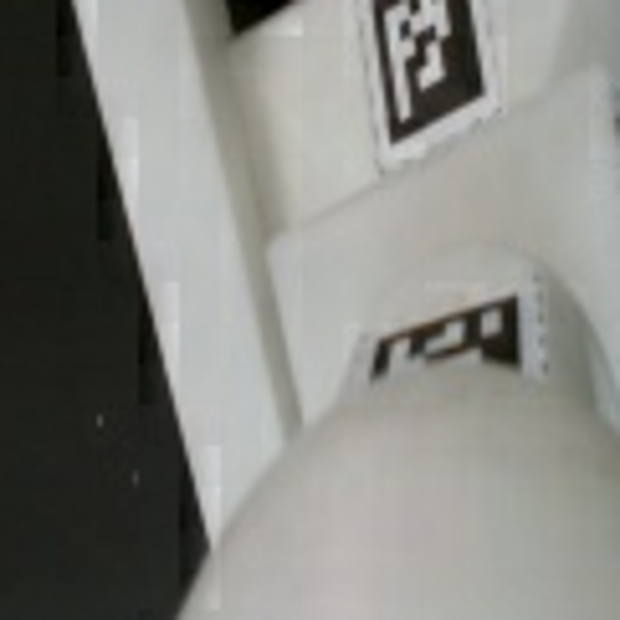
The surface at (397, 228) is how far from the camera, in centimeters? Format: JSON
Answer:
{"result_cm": 13}
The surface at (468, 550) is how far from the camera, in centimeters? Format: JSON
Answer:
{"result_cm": 7}
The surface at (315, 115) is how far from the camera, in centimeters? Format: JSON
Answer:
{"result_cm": 18}
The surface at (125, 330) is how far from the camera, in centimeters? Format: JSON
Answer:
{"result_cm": 21}
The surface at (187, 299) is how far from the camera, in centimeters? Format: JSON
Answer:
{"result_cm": 17}
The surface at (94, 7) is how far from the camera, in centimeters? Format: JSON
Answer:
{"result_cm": 16}
